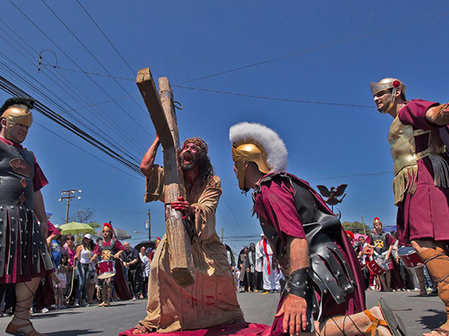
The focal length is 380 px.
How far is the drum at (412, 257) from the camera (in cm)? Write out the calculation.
Opposite edges: (402, 246), (417, 267)
Actual span: about 29.0 cm
Span in pixels = sqrt((417 - 402)^2 + (267 - 246)^2) = 26 px
Distance from the camera = focal length * actual span / span in pixels = 380 * 29.0 / 26 = 423.8 cm
